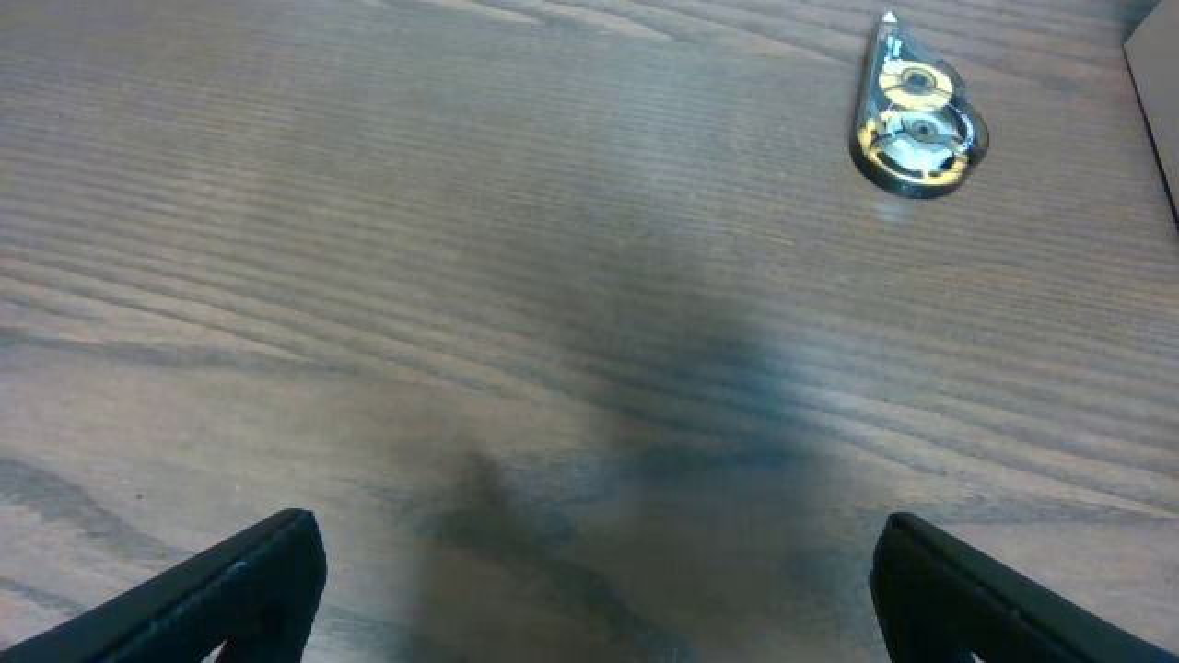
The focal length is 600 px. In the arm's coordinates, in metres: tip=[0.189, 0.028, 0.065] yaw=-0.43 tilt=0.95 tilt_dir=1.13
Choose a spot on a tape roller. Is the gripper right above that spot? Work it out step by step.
Tape roller: at (918, 131)
Going straight down, the gripper lands at: (588, 590)
Gap right in the picture ≈ 0.124 m
Gap up in the picture ≈ 0.159 m
Picture right, in the arm's axes = (cos(yaw), sin(yaw)) = (cos(-0.43), sin(-0.43)) = (0.909, -0.417)
Picture up, in the arm's axes = (-sin(yaw), cos(yaw)) = (0.417, 0.909)
Move = gap right * picture right + gap up * picture up = 0.124 * (0.909, -0.417) + 0.159 * (0.417, 0.909) = (0.179, 0.093) m
Target = tip + move = (0.189, 0.028) + (0.179, 0.093) = (0.368, 0.121) m
Distance to move = sqrt(0.179^2 + 0.093^2) = 0.202 m
Lined up (within 0.02 m)? 0.202 >= 0.02, so no
